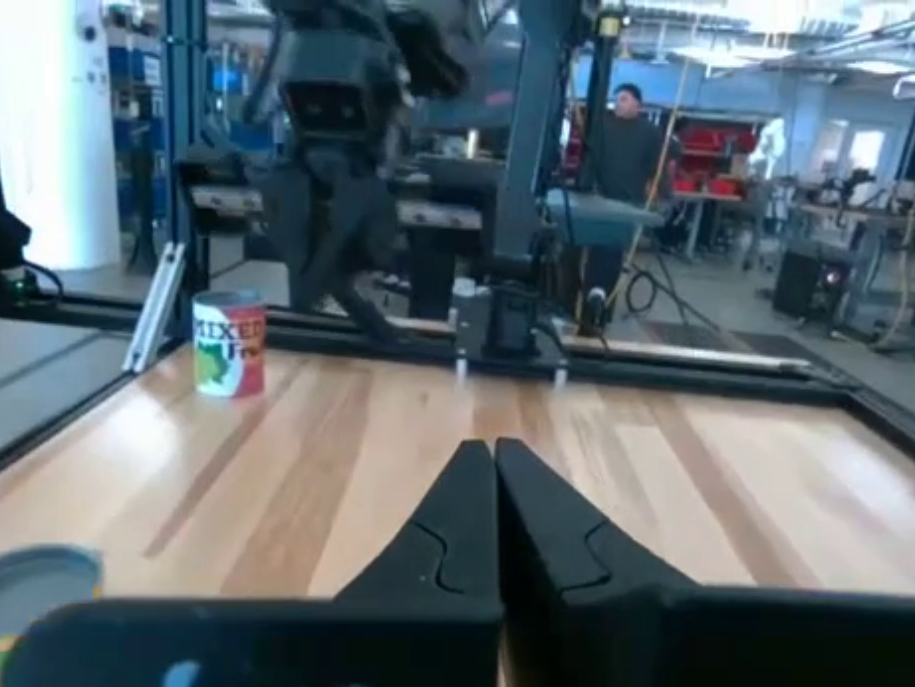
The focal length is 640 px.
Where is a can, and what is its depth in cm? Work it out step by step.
Pixel: (233, 308)
Edges: (229, 292), (229, 396)
Apparent size = 396 - 292 = 104 px
Actual size ~ 9.7 cm
Distance = focal length * actual size / apparent size = 640 * 9.7 / 104 = 59.7 cm
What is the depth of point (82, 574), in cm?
31.2
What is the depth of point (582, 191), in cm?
164.2
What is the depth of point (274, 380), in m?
0.658
